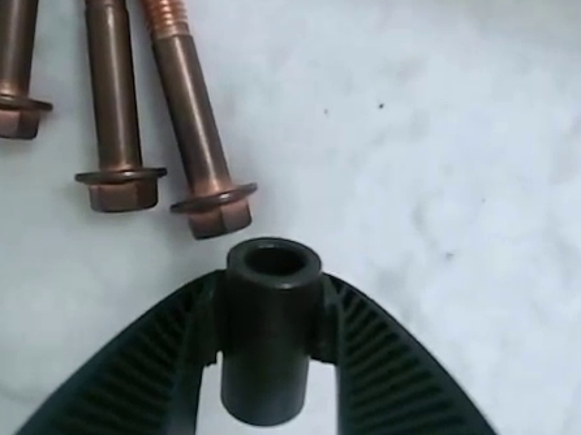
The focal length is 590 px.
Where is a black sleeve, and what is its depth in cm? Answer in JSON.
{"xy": [271, 344], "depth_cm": 11.6}
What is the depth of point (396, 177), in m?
0.15
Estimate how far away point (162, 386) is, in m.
0.10
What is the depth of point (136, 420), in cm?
8.8
